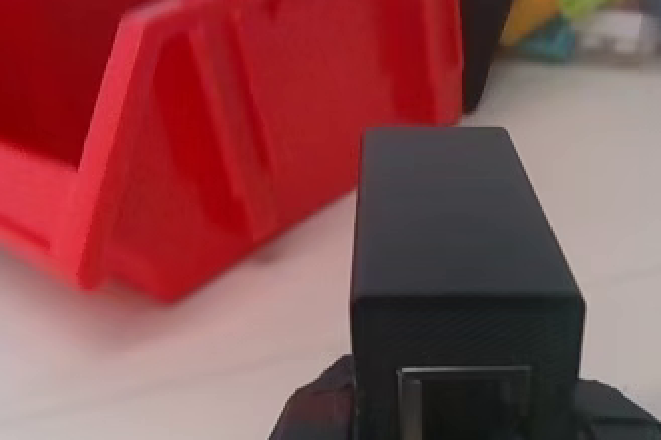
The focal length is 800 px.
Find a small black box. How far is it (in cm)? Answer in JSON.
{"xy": [463, 320], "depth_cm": 7.0}
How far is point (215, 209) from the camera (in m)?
0.24
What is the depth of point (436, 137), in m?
0.10
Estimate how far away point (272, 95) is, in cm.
24.2
